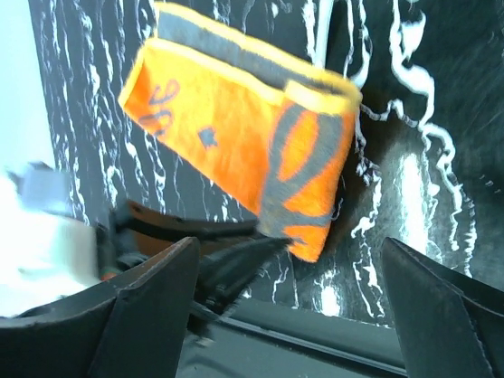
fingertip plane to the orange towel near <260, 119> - 6.8 inches
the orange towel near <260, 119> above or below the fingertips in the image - above
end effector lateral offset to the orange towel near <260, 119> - left 1.0 inches
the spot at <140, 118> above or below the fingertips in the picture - above
